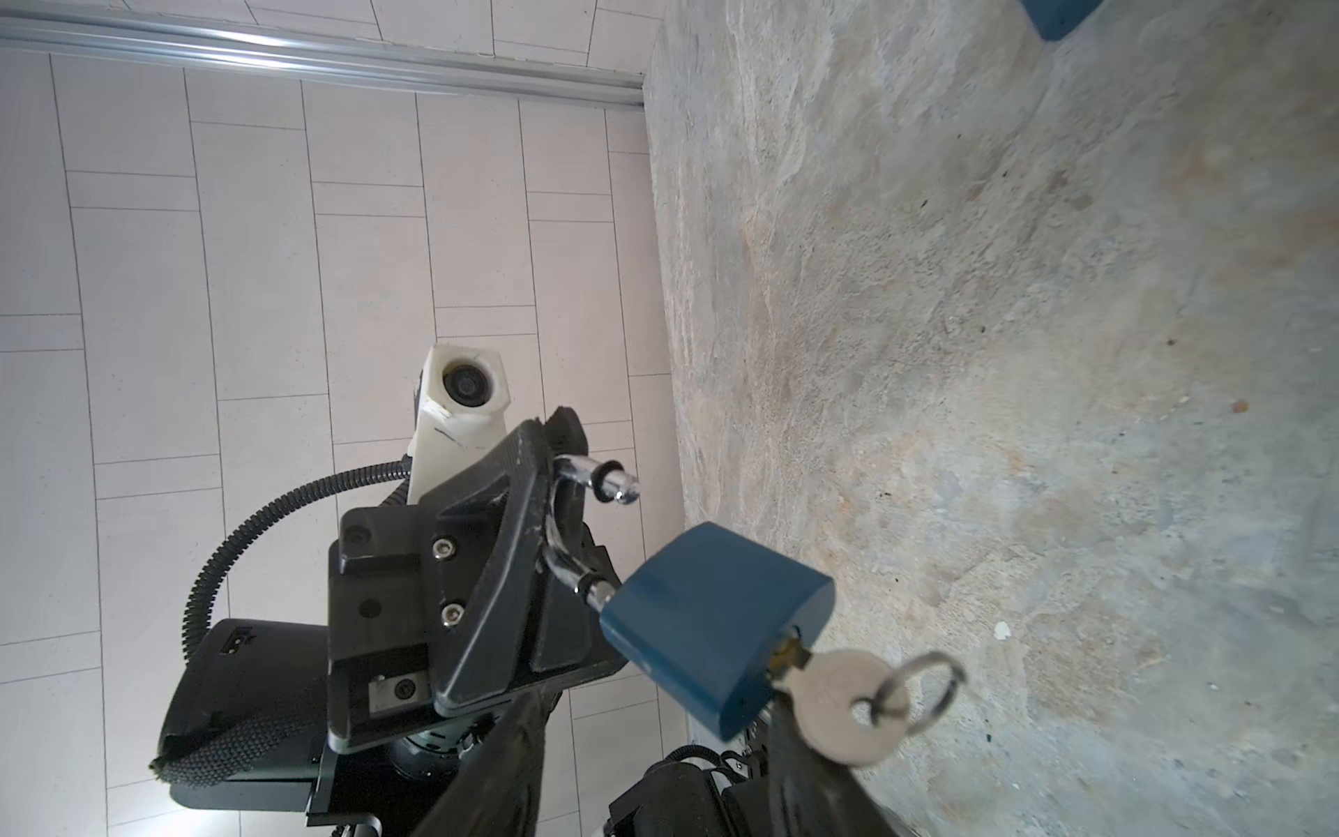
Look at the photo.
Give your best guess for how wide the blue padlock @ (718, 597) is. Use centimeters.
The span of the blue padlock @ (718, 597) from edge to edge is 3.5 centimeters.
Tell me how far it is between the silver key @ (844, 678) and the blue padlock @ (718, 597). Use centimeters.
In the real scene, the silver key @ (844, 678) and the blue padlock @ (718, 597) are separated by 2.7 centimeters, point to point.
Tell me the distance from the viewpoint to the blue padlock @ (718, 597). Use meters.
The blue padlock @ (718, 597) sits 0.099 meters from the camera.
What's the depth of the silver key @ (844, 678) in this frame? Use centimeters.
In camera coordinates, the silver key @ (844, 678) has a depth of 8.1 centimeters.
